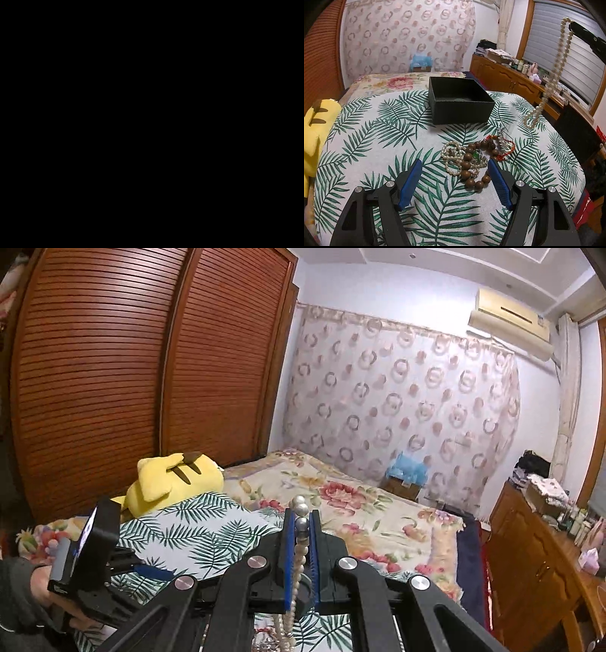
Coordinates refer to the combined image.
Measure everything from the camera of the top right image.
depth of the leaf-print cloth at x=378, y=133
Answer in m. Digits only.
0.194
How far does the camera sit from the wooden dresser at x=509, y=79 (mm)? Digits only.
1431
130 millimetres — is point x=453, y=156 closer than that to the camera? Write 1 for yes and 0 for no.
0
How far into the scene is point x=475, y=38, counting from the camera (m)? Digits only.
1.843
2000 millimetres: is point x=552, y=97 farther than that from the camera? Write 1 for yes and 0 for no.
0
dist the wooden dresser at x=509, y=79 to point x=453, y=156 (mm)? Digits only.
1599
